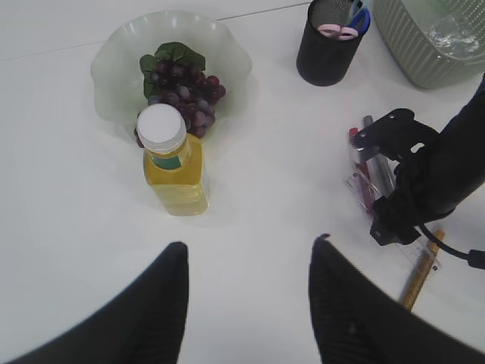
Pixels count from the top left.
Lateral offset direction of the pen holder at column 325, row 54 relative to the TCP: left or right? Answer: right
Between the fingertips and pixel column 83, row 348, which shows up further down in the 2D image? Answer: pixel column 83, row 348
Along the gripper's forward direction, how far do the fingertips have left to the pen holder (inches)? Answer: 16.7
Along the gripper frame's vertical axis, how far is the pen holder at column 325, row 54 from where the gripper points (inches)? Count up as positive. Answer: 1.5
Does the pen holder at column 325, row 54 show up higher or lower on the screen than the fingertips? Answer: higher
